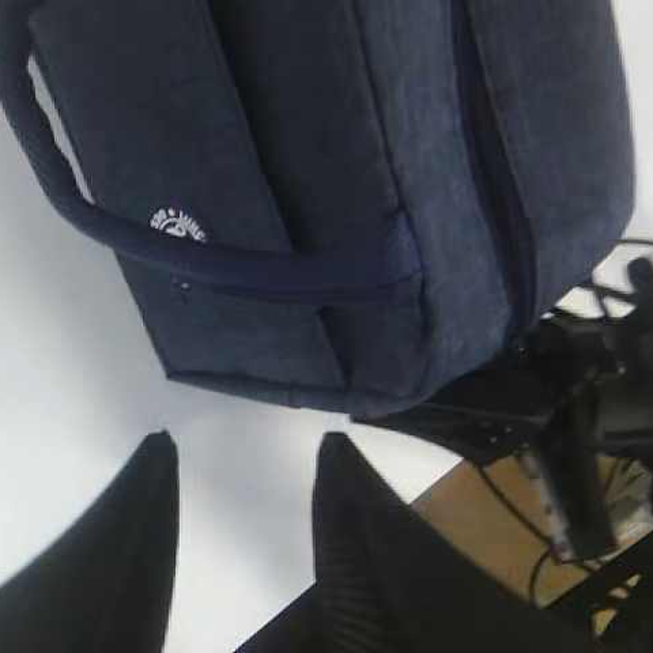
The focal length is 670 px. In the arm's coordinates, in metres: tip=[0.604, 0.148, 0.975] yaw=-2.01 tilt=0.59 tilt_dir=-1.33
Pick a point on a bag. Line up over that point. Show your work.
Bag: at (344, 203)
Going straight down, the gripper lands at: (32, 368)
Offset right in the picture ≈ 0.056 m
Offset up in the picture ≈ 0.059 m
Picture right, in the arm's axes = (cos(yaw), sin(yaw)) = (cos(-2.01), sin(-2.01)) = (-0.425, -0.905)
Picture up, in the arm's axes = (-sin(yaw), cos(yaw)) = (0.905, -0.425)
Move = offset right × picture right + offset up × picture up = 0.056 × (-0.425, -0.905) + 0.059 × (0.905, -0.425) = (0.030, -0.076) m
New position = tip + move = (0.604, 0.148) + (0.030, -0.076) = (0.634, 0.072) m
Length of the move = √(0.030² + (-0.076)²) = 0.082 m
Lined up before the move (within 0.02 m)? 0.082 ≥ 0.02, so no
